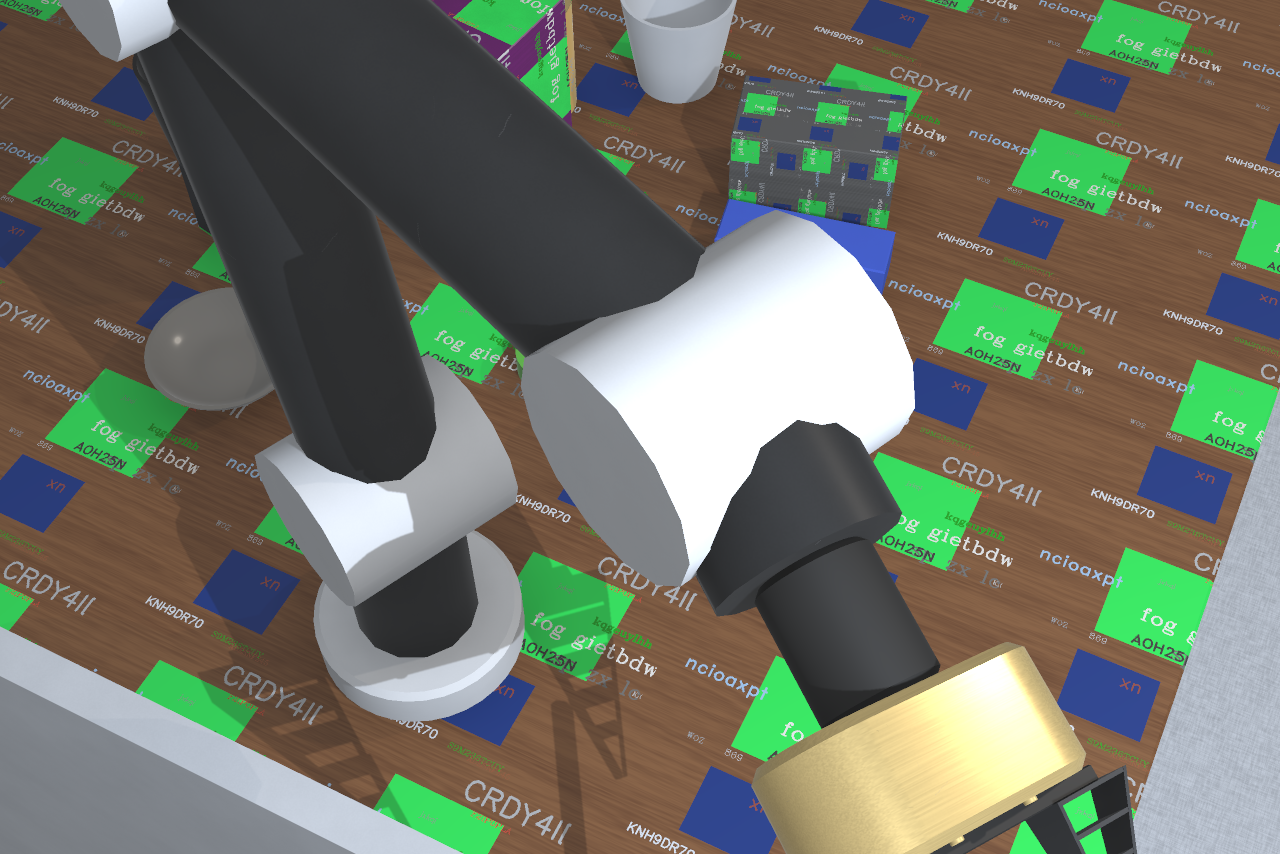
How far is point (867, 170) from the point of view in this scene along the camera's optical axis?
3.891 feet

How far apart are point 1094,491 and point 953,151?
0.32 meters

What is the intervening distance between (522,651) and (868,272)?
36.7 cm

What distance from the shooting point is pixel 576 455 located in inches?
23.33

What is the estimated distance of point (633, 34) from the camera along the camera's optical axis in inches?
49.76

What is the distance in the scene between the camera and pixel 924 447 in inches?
43.88

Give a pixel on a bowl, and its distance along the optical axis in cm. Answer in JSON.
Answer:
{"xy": [206, 354], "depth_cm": 116.2}

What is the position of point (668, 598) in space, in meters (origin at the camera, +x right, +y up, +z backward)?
(0.018, -0.109, -1.048)

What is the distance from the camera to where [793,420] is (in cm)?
55.8

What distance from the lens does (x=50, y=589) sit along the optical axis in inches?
41.57

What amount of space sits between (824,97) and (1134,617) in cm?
43.6

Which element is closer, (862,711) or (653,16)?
(862,711)

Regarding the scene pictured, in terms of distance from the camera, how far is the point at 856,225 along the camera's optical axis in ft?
3.88

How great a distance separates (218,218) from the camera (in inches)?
28.98

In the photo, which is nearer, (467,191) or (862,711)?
(862,711)

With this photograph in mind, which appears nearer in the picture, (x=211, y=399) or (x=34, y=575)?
(x=34, y=575)

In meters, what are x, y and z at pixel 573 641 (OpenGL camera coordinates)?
(-0.042, -0.134, -1.031)

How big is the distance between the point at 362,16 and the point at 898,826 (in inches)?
13.42

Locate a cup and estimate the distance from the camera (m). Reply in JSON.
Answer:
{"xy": [677, 51], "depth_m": 1.254}
